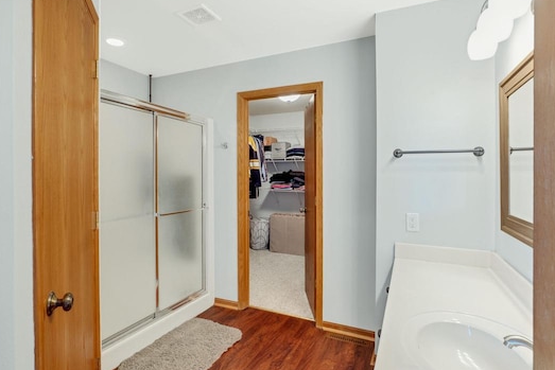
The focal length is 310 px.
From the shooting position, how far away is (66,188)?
1.05 meters

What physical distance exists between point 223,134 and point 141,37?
42.2 inches

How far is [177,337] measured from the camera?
242 cm

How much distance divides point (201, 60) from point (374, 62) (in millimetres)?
1567

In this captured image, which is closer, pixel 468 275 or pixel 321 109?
pixel 468 275

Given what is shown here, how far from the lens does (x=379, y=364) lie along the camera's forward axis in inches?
33.5

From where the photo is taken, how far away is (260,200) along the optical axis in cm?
575

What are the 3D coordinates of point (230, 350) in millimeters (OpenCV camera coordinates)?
(-353, 1234, 2293)

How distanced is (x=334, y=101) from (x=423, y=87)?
0.73m

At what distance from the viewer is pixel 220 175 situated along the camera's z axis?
314 cm

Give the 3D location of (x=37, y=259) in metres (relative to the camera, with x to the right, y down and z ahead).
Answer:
(-0.64, 0.20, 0.80)

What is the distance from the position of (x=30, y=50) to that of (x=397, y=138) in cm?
197

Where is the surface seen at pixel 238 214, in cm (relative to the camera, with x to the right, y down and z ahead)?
(-39, 29, 305)

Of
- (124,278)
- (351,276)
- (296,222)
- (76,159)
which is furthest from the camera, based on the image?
(296,222)

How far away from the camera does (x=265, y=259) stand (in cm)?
480

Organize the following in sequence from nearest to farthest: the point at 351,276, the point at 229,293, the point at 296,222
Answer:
1. the point at 351,276
2. the point at 229,293
3. the point at 296,222

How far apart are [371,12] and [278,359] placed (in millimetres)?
2484

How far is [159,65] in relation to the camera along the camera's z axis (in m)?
3.08

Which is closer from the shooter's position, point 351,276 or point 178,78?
point 351,276

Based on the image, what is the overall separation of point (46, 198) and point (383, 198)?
6.25 ft

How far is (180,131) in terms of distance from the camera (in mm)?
2731

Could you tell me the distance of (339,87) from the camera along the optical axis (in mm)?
2648
